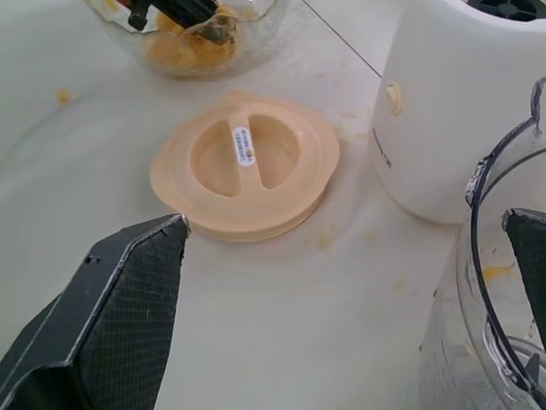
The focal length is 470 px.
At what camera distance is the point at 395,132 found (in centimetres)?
29.3

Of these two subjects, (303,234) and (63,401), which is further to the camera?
(303,234)

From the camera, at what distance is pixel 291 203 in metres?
0.317

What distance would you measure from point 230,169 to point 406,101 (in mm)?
145

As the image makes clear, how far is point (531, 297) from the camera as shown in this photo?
0.088 metres

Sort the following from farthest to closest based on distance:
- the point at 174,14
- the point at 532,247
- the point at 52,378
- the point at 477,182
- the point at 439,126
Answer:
the point at 174,14, the point at 439,126, the point at 477,182, the point at 532,247, the point at 52,378

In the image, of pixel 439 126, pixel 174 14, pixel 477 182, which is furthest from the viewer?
pixel 174 14

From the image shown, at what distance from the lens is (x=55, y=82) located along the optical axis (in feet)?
1.469

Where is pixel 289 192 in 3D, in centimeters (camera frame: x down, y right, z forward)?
(-0.9, 1.2, 32.3)

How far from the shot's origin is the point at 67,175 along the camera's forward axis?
0.382 m

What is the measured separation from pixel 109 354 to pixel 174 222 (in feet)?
0.120

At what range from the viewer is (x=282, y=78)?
43.1cm

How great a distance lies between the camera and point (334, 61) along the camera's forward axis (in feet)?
1.443

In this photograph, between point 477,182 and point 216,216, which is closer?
point 477,182

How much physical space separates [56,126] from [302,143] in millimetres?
223

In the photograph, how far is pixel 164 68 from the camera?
0.407 meters

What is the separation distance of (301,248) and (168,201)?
9.8 centimetres

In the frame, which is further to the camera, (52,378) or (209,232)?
(209,232)

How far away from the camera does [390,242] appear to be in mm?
325

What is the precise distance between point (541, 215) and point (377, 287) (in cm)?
22.4

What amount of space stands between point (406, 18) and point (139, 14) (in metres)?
0.206

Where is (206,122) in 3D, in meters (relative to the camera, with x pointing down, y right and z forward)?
(-0.061, -0.049, 0.351)

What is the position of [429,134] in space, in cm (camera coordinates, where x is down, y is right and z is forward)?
(-4.1, 9.2, 26.7)
